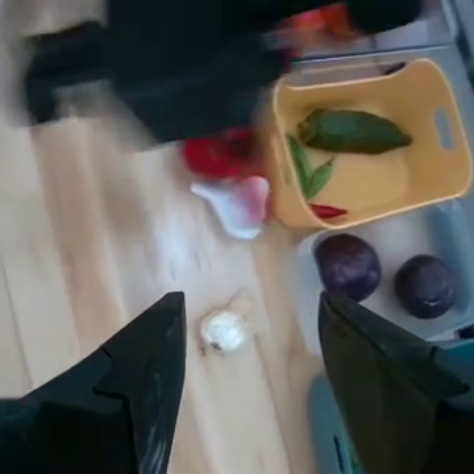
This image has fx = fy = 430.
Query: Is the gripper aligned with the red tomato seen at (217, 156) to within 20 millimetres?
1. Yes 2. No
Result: 1
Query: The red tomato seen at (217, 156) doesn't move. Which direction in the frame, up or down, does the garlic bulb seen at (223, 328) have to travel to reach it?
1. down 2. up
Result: 2
